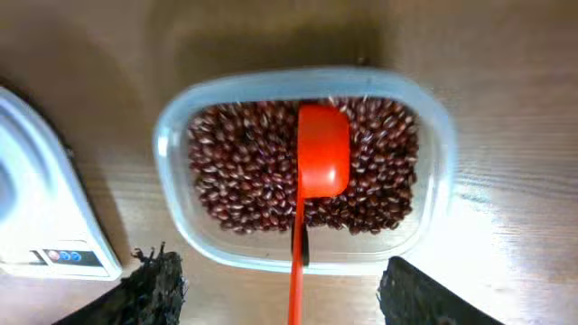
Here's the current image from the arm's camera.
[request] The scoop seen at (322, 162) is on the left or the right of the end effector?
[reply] right
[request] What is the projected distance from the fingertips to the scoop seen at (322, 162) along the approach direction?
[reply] about 7.7 cm
